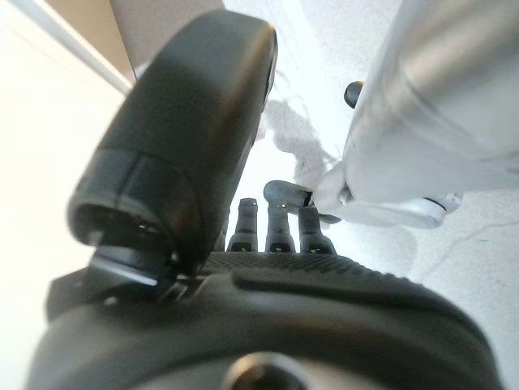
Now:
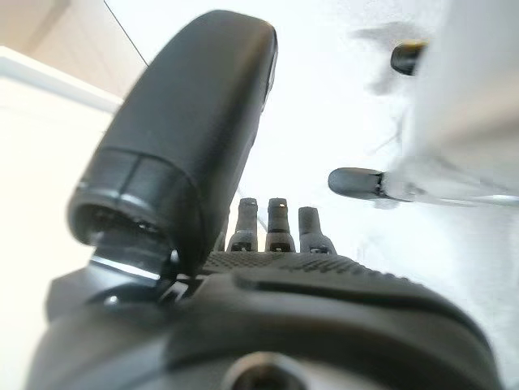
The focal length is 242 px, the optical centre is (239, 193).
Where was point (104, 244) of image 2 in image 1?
on the gripper
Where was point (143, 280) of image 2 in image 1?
moved
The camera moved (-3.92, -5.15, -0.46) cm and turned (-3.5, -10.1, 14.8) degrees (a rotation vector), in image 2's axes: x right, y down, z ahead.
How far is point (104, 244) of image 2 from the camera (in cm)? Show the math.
Same point in image 1: it moves with the camera, so can't triangulate
Depth ≈ 5.0 cm
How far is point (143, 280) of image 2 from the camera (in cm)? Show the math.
Same point in image 1: it moved, so can't triangulate
Depth ≈ 4.9 cm
